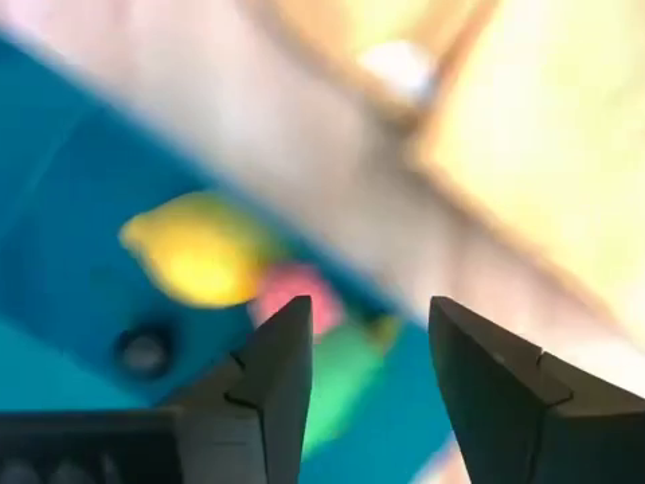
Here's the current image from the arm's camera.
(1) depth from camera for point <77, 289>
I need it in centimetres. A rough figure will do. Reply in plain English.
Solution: The depth of point <77, 289> is 19cm.
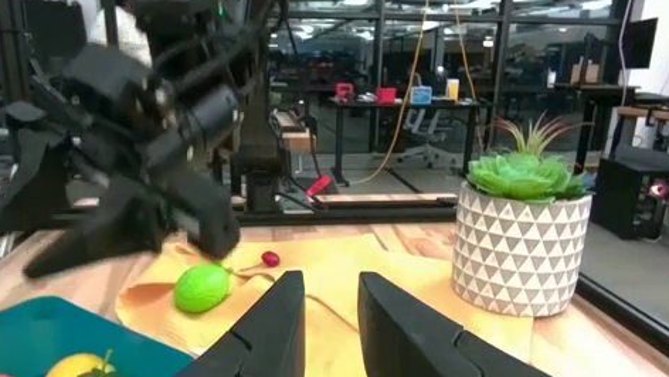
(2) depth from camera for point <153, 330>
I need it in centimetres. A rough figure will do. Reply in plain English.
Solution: The depth of point <153, 330> is 42cm.
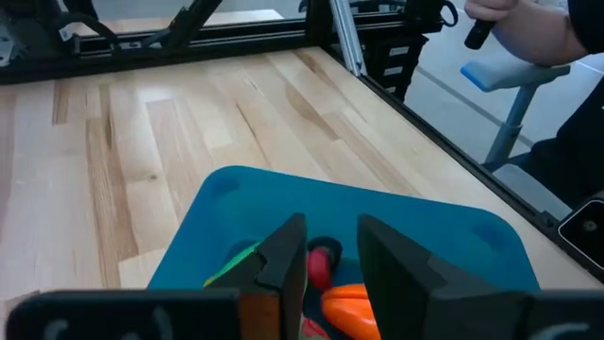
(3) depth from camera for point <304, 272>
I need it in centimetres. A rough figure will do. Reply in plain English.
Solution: The depth of point <304, 272> is 9cm.
